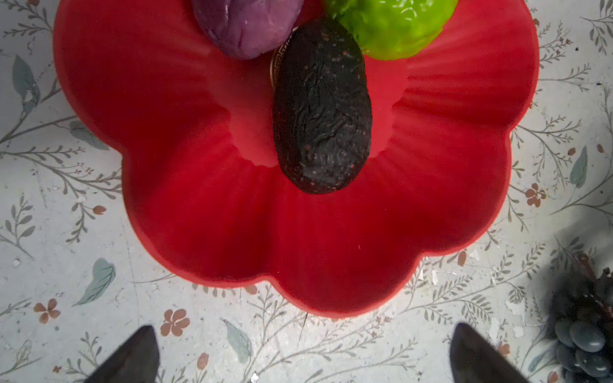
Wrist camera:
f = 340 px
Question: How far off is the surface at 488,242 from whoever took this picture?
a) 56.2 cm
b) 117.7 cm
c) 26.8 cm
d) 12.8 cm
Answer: c

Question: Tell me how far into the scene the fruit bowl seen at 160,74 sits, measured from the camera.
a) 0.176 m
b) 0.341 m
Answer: a

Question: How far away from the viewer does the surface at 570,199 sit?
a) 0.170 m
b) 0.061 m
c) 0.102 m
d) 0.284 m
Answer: d

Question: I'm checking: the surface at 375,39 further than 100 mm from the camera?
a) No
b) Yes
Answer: b

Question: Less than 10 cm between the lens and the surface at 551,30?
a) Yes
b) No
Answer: b

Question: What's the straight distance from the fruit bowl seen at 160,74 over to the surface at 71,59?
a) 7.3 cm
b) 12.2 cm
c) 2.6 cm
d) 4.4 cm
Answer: d

